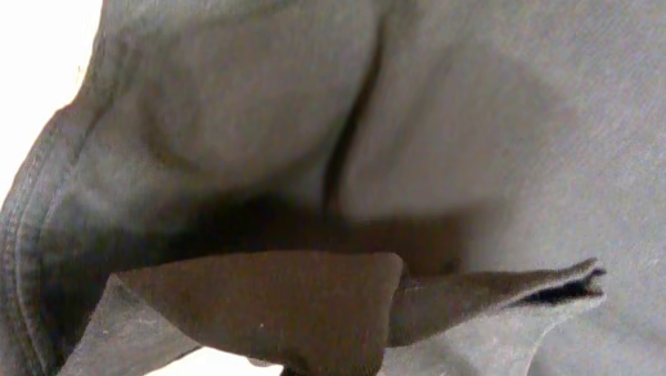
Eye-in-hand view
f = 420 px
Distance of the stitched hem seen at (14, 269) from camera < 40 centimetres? yes
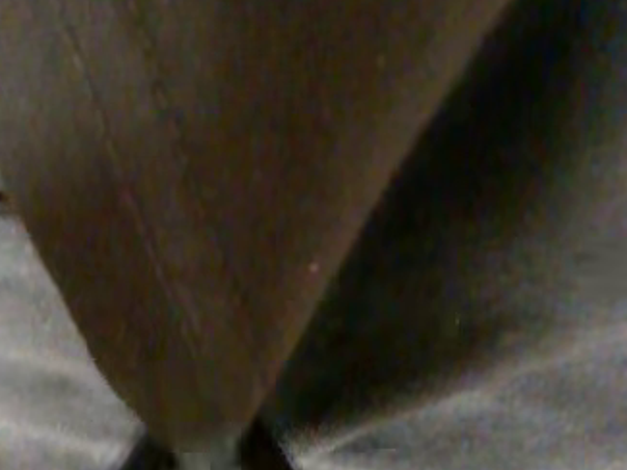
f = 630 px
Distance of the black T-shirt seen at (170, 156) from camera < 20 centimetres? yes
